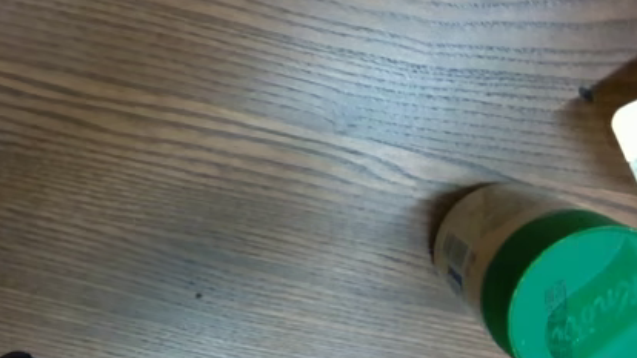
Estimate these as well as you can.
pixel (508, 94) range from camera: 10 in
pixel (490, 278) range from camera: 8 in
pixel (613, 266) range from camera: 7 in
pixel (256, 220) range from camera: 10 in
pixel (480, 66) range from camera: 10 in
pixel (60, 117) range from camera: 9 in
